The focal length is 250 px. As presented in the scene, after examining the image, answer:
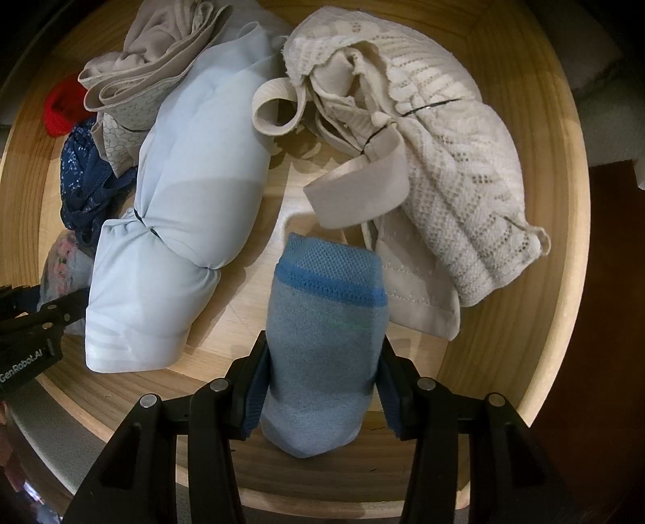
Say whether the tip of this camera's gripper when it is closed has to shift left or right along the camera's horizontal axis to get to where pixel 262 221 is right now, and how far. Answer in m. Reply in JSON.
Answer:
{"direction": "left", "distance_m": 0.039}

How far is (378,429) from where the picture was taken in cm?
15.9

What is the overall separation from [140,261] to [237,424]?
10.4 cm

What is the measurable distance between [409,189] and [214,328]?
16.5 cm

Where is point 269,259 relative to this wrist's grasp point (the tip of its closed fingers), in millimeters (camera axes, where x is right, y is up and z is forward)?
(-35, 47, 36)

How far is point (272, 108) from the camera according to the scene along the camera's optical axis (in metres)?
0.10

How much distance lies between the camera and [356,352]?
0.09 meters

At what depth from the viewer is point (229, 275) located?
0.17m

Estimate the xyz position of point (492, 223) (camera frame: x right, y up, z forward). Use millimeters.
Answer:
(61, 18, 70)

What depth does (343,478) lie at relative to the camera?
10.8cm

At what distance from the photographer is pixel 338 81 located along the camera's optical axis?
7.3 cm

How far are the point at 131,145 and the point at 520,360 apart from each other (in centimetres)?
26.6

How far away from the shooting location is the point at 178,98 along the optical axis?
8.6 centimetres

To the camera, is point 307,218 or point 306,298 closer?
point 306,298

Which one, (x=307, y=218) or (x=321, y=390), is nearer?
(x=321, y=390)

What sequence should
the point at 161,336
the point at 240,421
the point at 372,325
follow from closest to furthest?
the point at 240,421, the point at 372,325, the point at 161,336

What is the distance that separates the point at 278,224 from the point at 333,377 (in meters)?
0.11

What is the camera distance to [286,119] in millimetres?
110

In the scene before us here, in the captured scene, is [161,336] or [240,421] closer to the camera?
[240,421]

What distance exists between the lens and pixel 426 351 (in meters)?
0.17

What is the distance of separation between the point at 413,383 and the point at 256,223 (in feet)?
0.45

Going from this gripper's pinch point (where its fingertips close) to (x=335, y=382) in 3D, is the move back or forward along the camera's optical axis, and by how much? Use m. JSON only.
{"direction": "back", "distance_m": 0.038}

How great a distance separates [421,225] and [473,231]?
0.065ft

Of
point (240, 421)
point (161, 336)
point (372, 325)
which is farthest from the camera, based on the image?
point (161, 336)

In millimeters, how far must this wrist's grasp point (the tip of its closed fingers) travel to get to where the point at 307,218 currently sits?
79

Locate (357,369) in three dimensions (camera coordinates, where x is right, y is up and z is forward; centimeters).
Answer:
(1.5, -3.7, 9.0)

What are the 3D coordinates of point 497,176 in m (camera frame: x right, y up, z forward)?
(0.066, 0.036, 0.068)
